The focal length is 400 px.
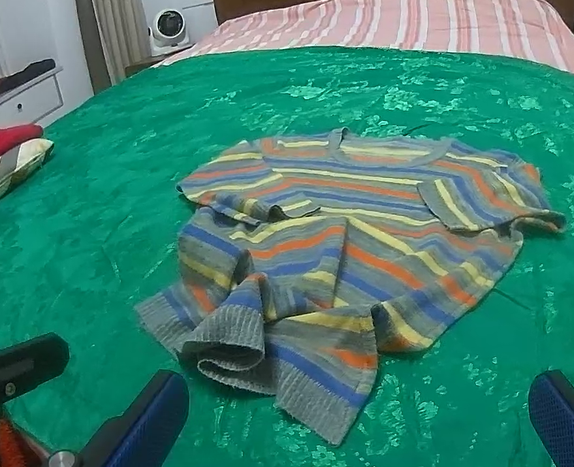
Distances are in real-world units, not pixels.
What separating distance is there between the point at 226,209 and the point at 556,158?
1.513 feet

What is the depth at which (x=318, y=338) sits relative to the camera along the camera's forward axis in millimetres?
276

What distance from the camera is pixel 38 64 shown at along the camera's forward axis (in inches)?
79.00

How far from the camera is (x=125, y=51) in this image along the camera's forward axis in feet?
7.567

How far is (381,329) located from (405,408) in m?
0.057

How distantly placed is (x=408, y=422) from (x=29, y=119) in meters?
2.462

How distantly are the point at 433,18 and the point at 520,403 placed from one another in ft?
4.989

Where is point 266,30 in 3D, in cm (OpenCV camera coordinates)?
(-12.5, -92.9, 168.8)

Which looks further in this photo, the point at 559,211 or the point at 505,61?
the point at 505,61

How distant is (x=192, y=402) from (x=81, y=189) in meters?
0.465

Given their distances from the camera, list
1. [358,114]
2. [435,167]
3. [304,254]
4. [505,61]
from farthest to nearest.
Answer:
1. [505,61]
2. [358,114]
3. [435,167]
4. [304,254]

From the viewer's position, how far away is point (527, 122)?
0.586 m

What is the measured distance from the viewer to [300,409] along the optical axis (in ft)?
0.807

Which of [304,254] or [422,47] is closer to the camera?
[304,254]

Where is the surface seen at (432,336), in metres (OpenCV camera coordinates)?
(0.105, 0.075, 0.273)

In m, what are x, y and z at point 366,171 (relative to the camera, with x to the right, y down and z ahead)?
(0.101, -0.081, 0.509)

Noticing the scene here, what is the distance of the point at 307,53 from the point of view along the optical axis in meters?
1.142

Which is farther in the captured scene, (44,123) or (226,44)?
(44,123)

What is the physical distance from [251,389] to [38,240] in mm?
425

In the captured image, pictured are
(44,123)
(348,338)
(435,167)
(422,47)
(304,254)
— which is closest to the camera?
(348,338)

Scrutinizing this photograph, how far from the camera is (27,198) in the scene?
0.624 meters

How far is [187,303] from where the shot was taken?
12.98 inches

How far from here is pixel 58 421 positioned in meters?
0.275
